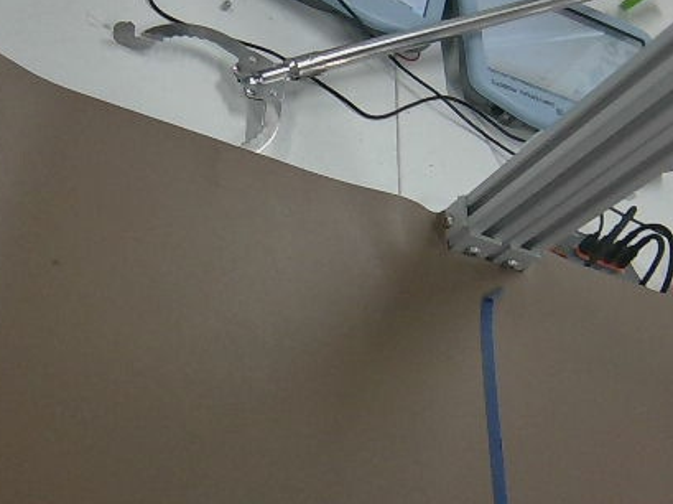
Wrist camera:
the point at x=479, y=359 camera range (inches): 19.5
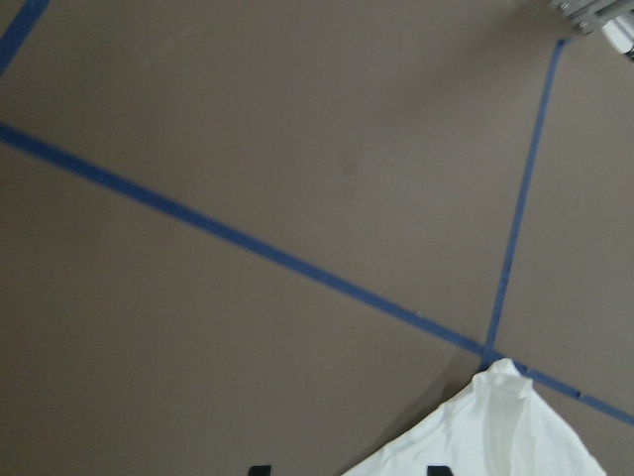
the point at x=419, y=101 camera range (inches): 15.1
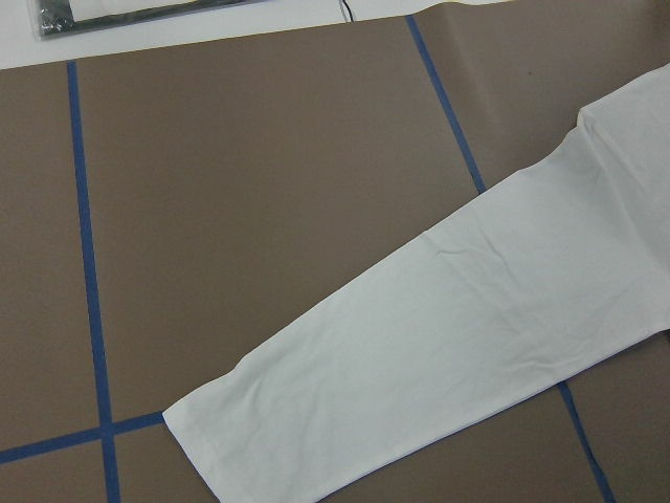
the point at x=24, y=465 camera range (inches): 15.3
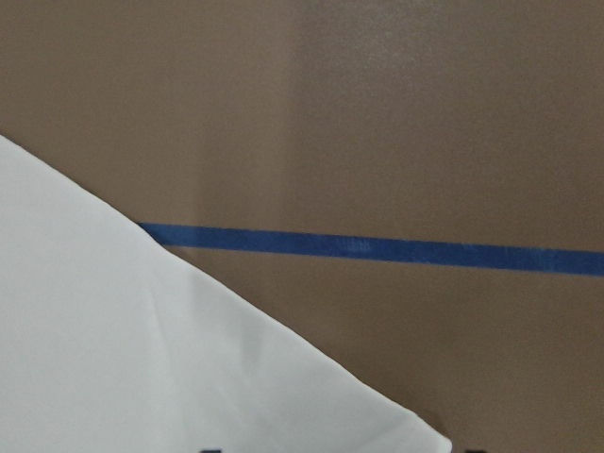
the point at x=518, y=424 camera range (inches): 7.4
